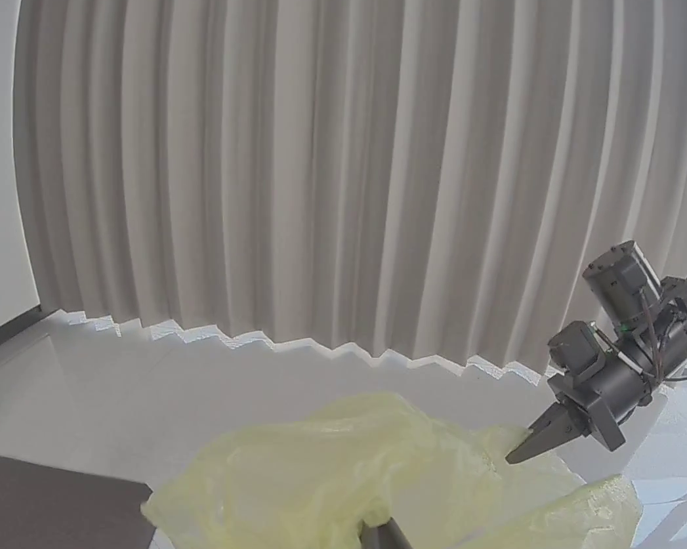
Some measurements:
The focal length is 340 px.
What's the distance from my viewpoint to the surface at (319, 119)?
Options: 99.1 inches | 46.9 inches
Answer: 46.9 inches
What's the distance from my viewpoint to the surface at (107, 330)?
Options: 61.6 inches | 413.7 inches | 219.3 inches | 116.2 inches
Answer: 61.6 inches
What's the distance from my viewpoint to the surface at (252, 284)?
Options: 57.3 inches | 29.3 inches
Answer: 57.3 inches
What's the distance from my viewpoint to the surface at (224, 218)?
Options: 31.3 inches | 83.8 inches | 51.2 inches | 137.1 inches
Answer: 51.2 inches
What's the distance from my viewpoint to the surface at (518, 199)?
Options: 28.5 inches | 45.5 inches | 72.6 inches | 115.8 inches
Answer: 45.5 inches
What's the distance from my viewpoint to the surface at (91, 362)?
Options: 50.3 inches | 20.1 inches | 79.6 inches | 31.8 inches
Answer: 50.3 inches
